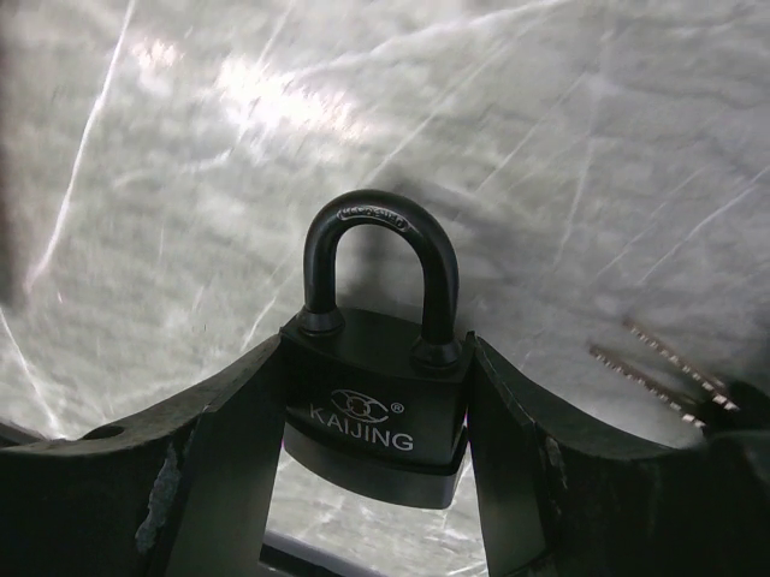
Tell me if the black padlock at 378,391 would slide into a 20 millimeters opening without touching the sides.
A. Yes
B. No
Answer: B. No
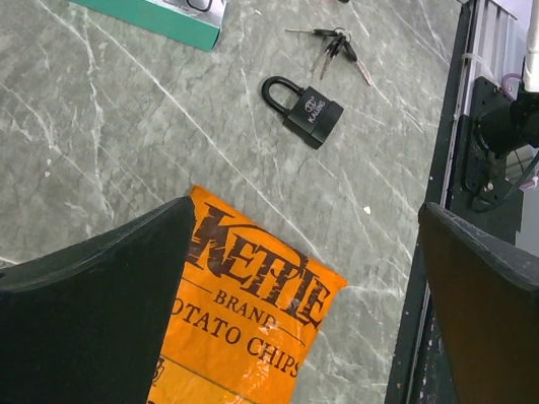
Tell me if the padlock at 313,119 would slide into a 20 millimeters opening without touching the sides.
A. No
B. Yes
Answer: A. No
